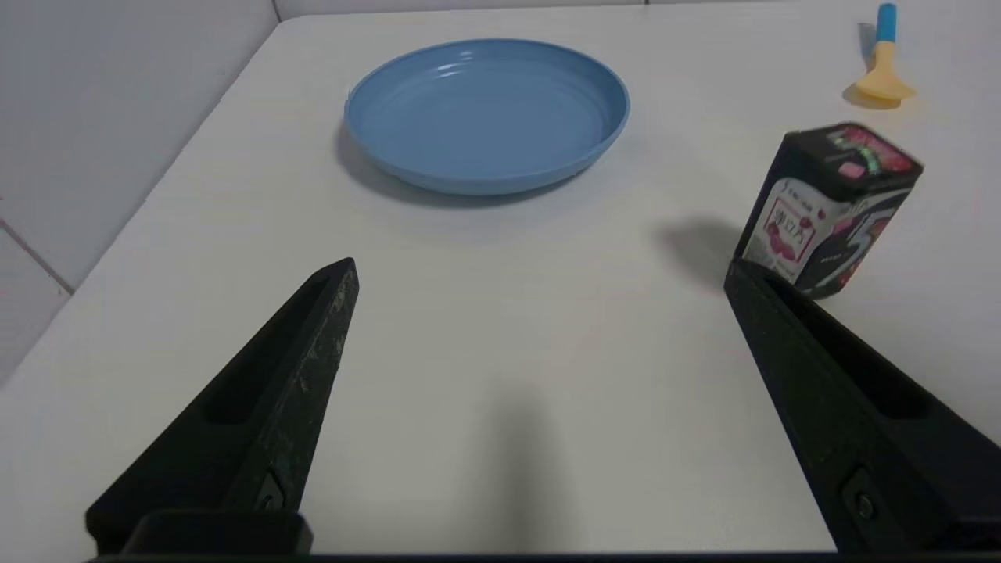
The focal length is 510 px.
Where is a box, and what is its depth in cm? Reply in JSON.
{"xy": [842, 177], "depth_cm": 19.5}
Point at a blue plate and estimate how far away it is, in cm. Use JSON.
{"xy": [485, 116], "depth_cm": 37.4}
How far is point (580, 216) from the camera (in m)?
0.302
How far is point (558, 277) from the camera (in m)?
0.270
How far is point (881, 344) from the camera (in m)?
0.234
